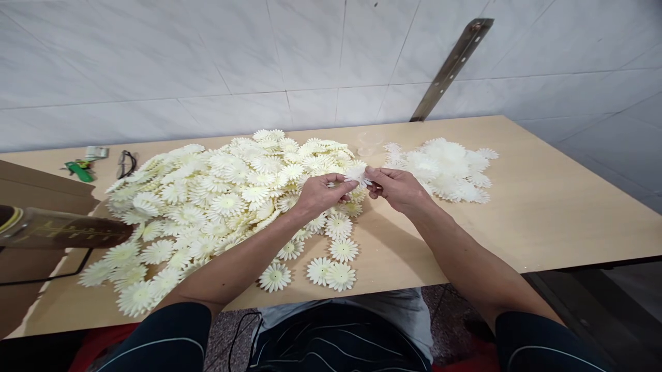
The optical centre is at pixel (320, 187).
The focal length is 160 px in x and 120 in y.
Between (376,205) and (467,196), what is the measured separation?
0.226 meters

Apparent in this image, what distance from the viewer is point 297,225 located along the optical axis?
0.890 feet

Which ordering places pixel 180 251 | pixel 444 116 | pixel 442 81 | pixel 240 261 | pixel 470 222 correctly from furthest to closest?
pixel 444 116 > pixel 442 81 > pixel 470 222 > pixel 180 251 > pixel 240 261

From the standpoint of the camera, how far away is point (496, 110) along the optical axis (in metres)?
0.597

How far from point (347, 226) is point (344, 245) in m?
0.050

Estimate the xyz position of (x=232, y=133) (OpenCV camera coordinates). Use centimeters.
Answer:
(-31.1, -25.3, 57.2)

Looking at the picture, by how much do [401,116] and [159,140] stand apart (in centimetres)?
85.5

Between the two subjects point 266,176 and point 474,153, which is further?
point 474,153

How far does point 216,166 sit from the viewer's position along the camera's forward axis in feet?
1.048

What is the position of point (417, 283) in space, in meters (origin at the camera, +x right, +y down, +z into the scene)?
(0.179, 0.233, 0.294)

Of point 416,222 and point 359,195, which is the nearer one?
point 416,222

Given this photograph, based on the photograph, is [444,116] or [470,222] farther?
[444,116]

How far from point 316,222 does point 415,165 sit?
0.946ft

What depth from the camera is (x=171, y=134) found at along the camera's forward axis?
0.544 meters

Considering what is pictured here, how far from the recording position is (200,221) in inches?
12.62

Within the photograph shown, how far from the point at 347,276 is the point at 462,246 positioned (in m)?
0.200

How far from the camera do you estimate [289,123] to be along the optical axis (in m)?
0.563

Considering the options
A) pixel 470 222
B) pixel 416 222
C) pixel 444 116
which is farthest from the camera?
pixel 444 116

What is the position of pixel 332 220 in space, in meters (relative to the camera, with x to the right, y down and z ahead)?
(0.029, 0.098, 0.354)

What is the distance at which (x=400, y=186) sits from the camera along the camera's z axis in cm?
26.2

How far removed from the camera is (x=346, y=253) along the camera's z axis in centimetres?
32.2

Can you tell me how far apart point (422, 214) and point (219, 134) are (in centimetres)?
68.4

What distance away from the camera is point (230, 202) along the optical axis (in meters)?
0.318
